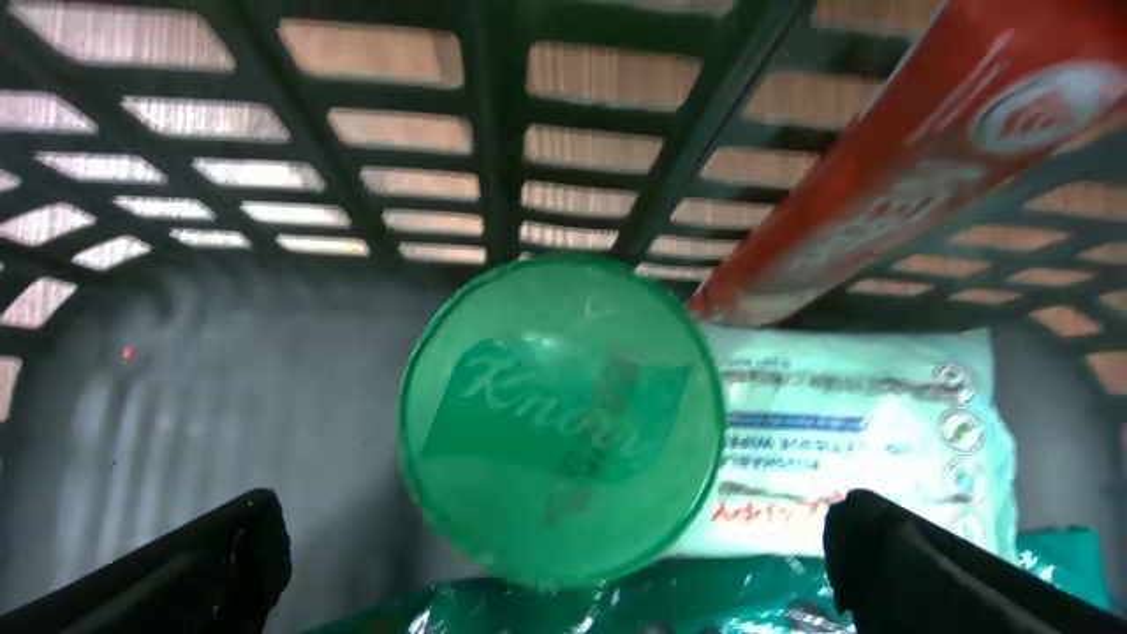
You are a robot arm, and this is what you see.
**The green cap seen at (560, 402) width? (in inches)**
2.5 in

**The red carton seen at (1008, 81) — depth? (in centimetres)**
6.8 cm

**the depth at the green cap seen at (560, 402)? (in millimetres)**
111 mm

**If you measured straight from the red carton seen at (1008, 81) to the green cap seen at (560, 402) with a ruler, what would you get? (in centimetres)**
8.3 cm

